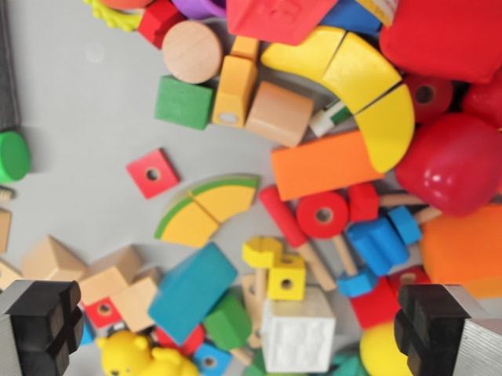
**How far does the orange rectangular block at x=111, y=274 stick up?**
roughly 45 mm

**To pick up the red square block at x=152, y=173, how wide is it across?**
roughly 33 mm

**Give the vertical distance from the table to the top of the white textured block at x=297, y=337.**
roughly 56 mm

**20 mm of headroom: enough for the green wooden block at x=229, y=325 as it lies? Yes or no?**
no

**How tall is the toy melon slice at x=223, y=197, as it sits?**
roughly 19 mm

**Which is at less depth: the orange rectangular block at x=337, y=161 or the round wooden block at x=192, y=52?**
the round wooden block

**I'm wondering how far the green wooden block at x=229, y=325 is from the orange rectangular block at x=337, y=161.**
roughly 170 mm

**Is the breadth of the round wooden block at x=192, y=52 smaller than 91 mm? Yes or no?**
yes

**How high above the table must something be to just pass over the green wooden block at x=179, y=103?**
roughly 33 mm

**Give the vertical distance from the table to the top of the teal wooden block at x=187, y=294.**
roughly 63 mm

